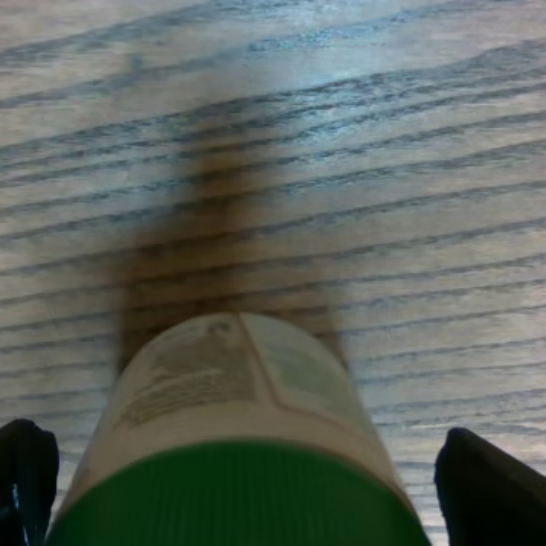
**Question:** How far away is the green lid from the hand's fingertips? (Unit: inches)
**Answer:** 1.0

